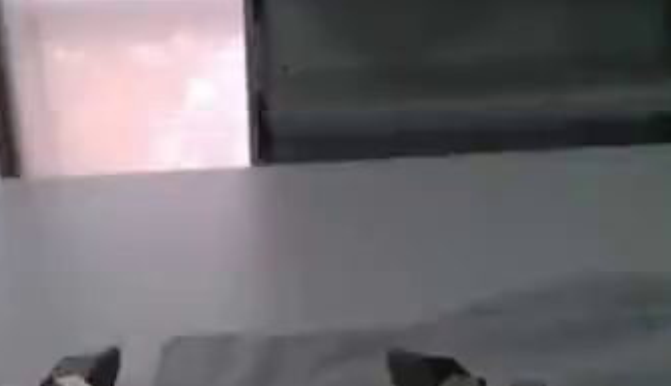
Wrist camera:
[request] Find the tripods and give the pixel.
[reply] Tripods not found
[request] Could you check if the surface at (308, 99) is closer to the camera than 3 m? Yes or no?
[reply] Yes
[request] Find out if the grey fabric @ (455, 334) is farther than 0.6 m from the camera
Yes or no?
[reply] No
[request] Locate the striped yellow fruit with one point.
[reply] Can't see any striped yellow fruit
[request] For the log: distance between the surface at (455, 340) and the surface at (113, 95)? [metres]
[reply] 1.56
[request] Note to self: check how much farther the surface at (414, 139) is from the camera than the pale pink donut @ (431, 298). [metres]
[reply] Not in the image
